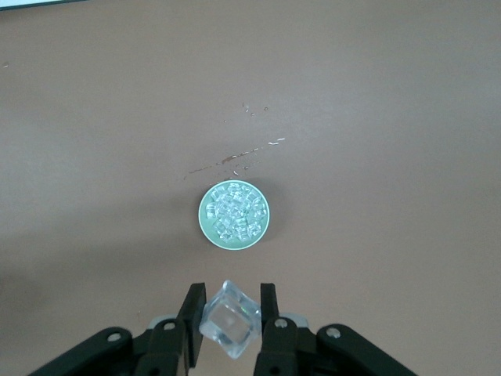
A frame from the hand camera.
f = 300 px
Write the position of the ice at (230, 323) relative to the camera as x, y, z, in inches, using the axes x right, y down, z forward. (-0.4, 2.6, 5.8)
